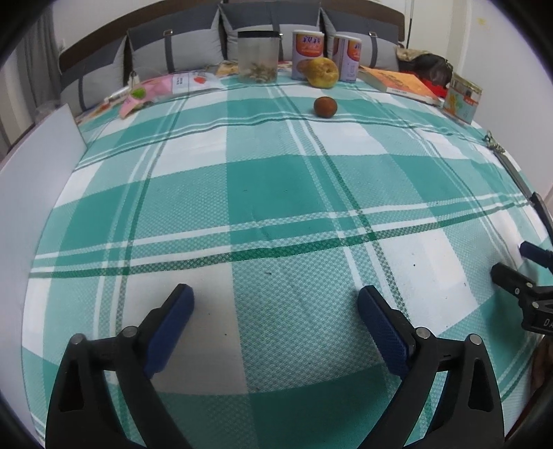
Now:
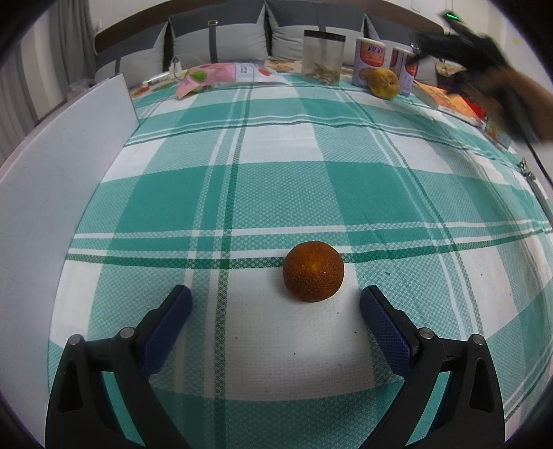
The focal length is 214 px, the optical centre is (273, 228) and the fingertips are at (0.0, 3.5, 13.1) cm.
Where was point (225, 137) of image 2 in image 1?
[148, 153]
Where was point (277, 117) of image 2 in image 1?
[198, 125]
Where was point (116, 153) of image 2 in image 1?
[66, 179]
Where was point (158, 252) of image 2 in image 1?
[85, 265]
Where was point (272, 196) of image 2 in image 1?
[169, 205]
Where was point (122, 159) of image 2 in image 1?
[70, 184]
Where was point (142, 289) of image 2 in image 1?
[73, 296]
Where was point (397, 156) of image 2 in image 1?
[314, 144]
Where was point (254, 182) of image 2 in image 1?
[158, 194]
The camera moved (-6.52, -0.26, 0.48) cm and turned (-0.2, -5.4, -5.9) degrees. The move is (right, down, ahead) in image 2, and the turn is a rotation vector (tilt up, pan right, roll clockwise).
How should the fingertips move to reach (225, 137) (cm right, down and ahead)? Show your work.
Same point in image 1: (148, 153)
Lens distortion: too large to triangulate
Depth ~ 21.5 cm
Right of the camera ~ -5.3 cm
Down from the camera ~ -10.0 cm
From the fingertips = (right, down, depth) - fingertips = (-5.3, -10.0, 21.5) - (0.0, 3.5, 13.1) = (-5.3, -13.5, 8.4) cm
Would the fingertips close on that exact spot? no
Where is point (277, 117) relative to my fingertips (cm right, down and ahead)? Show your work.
Same point in image 1: (198, 125)
Lens distortion: too large to triangulate
Depth ~ 24.1 cm
Right of the camera ~ 0.5 cm
Down from the camera ~ -13.8 cm
From the fingertips = (right, down, depth) - fingertips = (0.5, -13.8, 24.1) - (0.0, 3.5, 13.1) = (0.5, -17.3, 11.0) cm
Would the fingertips close on that exact spot? no
